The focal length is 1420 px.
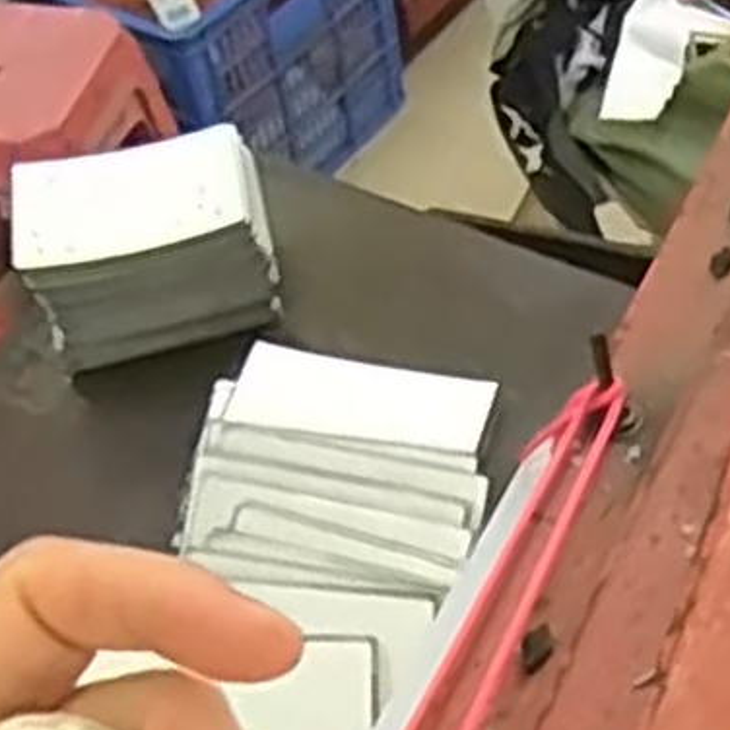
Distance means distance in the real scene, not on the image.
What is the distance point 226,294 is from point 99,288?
5.7cm

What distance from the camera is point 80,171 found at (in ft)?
2.209

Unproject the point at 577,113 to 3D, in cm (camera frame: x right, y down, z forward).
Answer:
(19.0, -22.4, 126.6)

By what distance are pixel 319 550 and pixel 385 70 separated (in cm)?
186.7

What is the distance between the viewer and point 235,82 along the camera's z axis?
2.056 metres

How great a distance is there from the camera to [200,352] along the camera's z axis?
67.7 centimetres

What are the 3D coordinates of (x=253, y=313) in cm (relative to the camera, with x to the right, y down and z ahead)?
(-5.1, -2.3, 66.9)

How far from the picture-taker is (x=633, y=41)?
1.160m

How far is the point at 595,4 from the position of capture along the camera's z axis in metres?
1.256

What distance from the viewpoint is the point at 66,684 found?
21.9 centimetres

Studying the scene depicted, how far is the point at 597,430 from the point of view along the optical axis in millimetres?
442

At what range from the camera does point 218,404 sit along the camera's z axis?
0.611 m

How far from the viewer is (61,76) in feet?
5.866

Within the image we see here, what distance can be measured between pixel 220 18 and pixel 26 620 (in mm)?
1880

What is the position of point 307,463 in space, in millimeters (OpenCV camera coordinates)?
(-22, 38, 549)

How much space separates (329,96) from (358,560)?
1794mm
